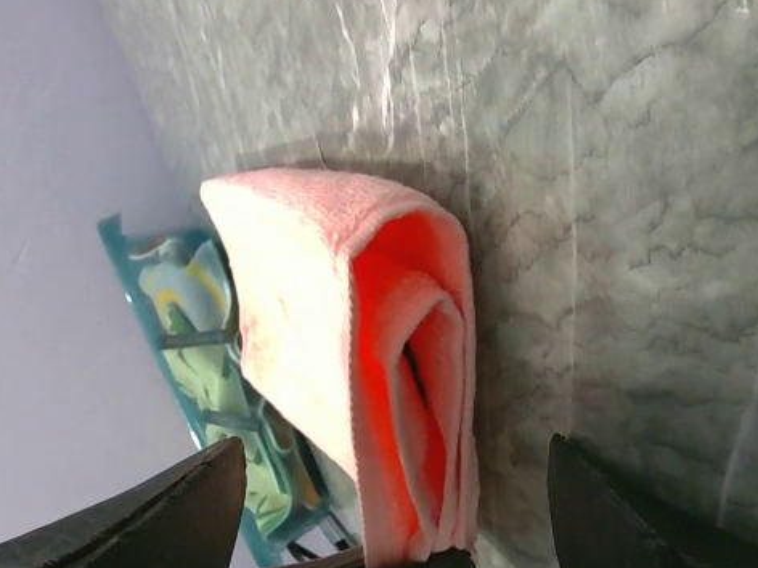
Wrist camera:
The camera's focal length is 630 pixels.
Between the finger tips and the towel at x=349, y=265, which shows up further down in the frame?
The finger tips
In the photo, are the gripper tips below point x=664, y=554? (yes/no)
No
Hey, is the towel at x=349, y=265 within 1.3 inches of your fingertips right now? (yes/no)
No
